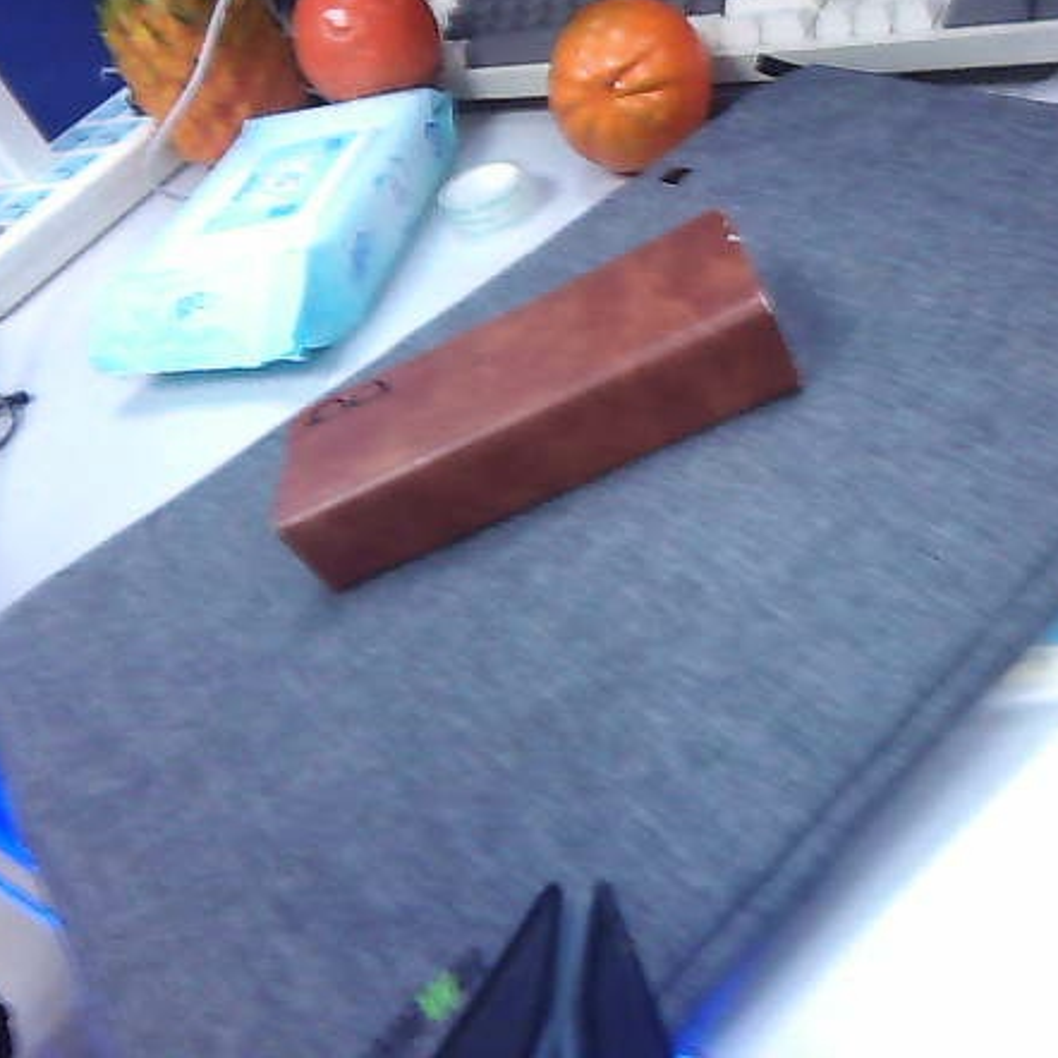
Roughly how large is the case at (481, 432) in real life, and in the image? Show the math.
Actual size ≈ 16.0 cm
Endpoints: (278, 531), (767, 294)
Size in pixels = √((767 − 278)² + (531 − 294)²) = 543 px
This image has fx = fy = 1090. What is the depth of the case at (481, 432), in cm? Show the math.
Distance = focal length × actual size / size in pixels = 1090 × 16.0 / 543 = 32.1 cm
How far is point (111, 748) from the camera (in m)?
0.317
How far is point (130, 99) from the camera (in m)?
0.752
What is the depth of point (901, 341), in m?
0.328
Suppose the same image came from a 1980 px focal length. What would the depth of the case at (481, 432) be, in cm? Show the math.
Distance = focal length × actual size / size in pixels = 1980 × 16.0 / 543 = 58.3 cm
